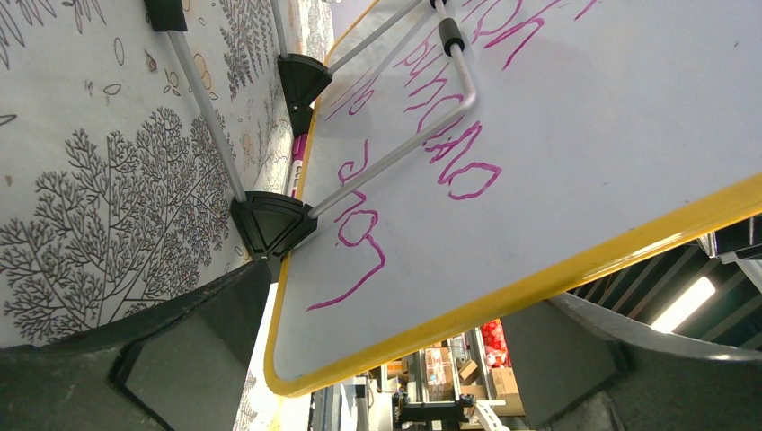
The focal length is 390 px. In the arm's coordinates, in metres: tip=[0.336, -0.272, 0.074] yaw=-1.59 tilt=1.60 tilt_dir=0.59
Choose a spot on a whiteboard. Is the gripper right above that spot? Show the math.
Whiteboard: at (596, 163)
Spot straight below the gripper: (377, 268)
Gap right in the picture ~ -0.041 m, after correcting for the viewing angle (in raw pixels, the point is right of the landing spot)
Gap up in the picture ~ -0.028 m, after correcting for the viewing angle (in raw pixels, the point is above the landing spot)
Picture right, in the arm's axes = (cos(yaw), sin(yaw)) = (cos(-1.59), sin(-1.59)) = (-0.019, -1.000)
Picture up, in the arm's axes = (-sin(yaw), cos(yaw)) = (1.000, -0.019)
Move = gap right * picture right + gap up * picture up = -0.041 * (-0.019, -1.000) + (-0.028) * (1.000, -0.019) = (-0.027, 0.042) m
Goal = tip + move = (0.336, -0.272) + (-0.027, 0.042) = (0.309, -0.230) m
Length of the move = sqrt((-0.027)**2 + 0.042**2) = 0.050 m
Lined up (within 0.02 m)? 0.050 >= 0.02, so no
